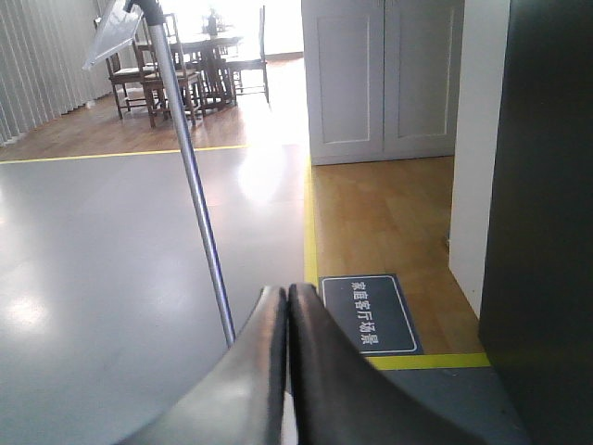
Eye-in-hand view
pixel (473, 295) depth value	151 centimetres
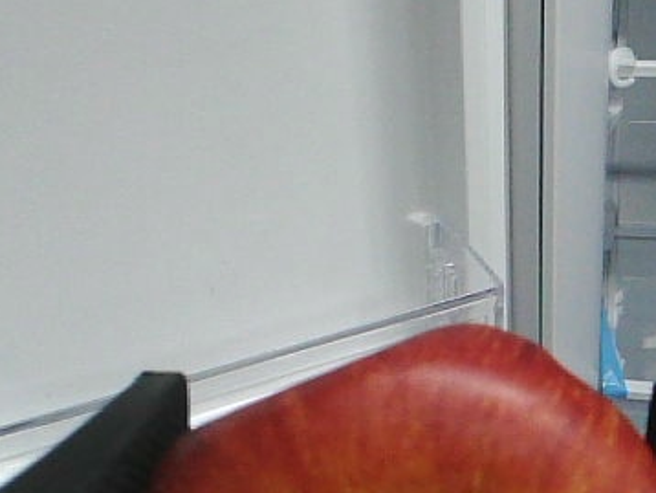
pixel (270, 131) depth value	43 centimetres
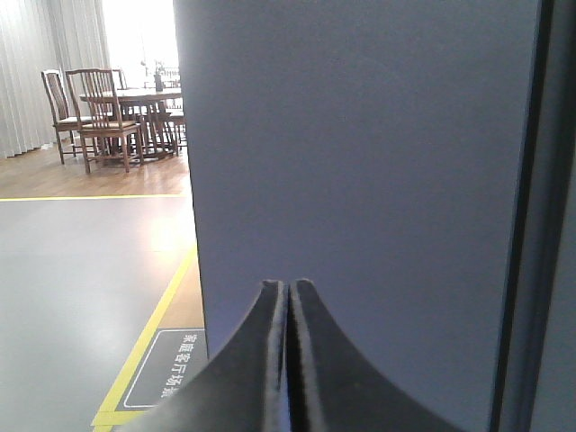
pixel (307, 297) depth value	11 centimetres
